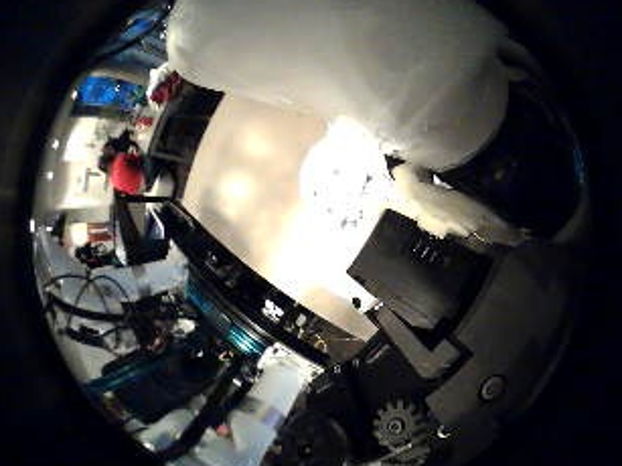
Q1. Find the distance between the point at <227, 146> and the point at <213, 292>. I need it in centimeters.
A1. About 41.0 centimeters.

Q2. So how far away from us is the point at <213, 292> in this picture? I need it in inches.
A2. About 14.2 inches.

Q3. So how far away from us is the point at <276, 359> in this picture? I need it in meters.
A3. About 0.300 meters.

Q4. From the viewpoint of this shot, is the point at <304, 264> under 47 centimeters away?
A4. Yes.

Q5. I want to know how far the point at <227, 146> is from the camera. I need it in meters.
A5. About 0.369 meters.

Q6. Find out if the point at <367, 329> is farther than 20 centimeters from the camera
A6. Yes.

